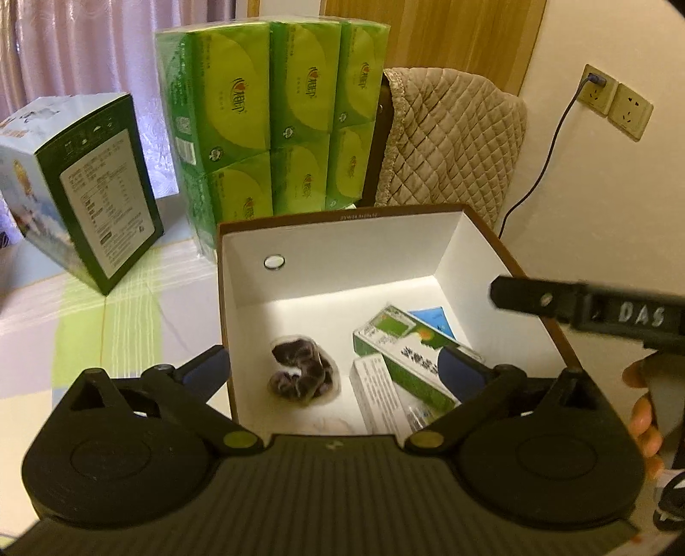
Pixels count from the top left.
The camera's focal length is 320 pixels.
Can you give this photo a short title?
Gripper over an open box
I want to know how far the open box at (240, 278) is from the surface at (283, 34). Measure in cm.
23.2 centimetres.
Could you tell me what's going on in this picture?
A black gripper is held over an open white box with a few small items inside, on a table with a checked cloth, with green packages and a carton nearby and a chair with a quilted cover behind.
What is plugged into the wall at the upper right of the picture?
A dark power cable
Ranking the open box at (240, 278) and the surface at (283, 34) by distance from the camera, which comes out farther?
The open box at (240, 278).
What's the depth of the surface at (179, 346) in this frame? Measure in cm.
29.1 centimetres.
